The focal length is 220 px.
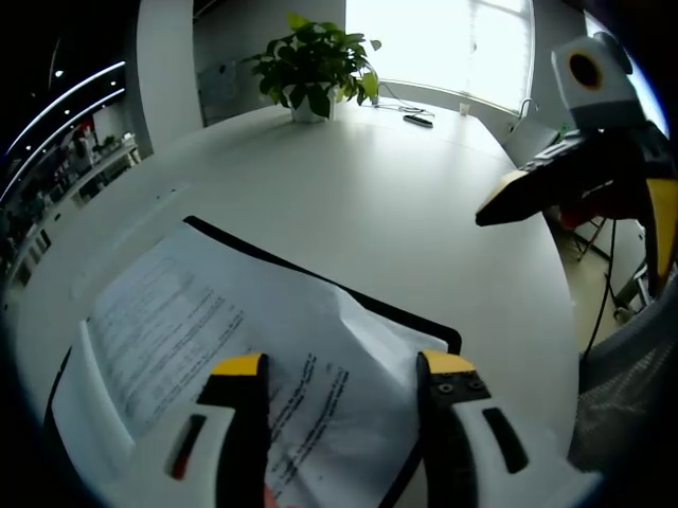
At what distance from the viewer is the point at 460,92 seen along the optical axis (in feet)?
4.683

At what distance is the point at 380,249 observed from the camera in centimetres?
19.9

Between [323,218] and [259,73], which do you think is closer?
[323,218]

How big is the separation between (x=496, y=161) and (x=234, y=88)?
3.060m

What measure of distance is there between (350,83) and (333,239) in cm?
57.5

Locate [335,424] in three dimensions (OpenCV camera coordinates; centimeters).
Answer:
(-0.3, 8.8, 9.0)

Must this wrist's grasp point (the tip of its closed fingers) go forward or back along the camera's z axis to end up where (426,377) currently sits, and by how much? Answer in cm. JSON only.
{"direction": "back", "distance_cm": 3.1}

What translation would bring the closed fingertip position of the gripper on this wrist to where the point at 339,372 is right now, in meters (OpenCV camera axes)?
(-0.005, 0.006, -0.005)

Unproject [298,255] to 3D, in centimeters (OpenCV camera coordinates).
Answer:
(-3.8, 0.1, 19.3)

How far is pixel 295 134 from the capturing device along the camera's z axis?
0.481 metres

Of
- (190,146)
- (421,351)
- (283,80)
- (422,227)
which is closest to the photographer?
(421,351)

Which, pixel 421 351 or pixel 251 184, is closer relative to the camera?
pixel 421 351

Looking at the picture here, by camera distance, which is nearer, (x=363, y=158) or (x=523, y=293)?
(x=523, y=293)

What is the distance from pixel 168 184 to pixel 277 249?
0.338 metres

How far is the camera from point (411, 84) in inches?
60.76

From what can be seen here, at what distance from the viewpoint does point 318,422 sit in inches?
3.59

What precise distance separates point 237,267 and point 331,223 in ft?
0.332

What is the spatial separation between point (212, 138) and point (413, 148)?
0.612 m

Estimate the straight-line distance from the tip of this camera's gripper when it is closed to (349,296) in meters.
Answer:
0.047

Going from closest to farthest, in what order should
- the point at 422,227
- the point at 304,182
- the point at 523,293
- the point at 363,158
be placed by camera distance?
the point at 523,293 → the point at 422,227 → the point at 304,182 → the point at 363,158

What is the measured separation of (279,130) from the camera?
0.524 meters

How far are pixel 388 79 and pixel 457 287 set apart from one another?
2246 mm

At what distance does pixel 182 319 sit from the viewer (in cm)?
13.3

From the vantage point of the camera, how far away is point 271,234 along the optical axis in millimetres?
213

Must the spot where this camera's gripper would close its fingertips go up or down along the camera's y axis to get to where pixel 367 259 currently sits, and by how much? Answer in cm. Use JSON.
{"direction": "up", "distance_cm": 5.4}

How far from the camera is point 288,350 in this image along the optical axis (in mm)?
121

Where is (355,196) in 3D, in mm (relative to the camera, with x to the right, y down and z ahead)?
(17, -70, 263)
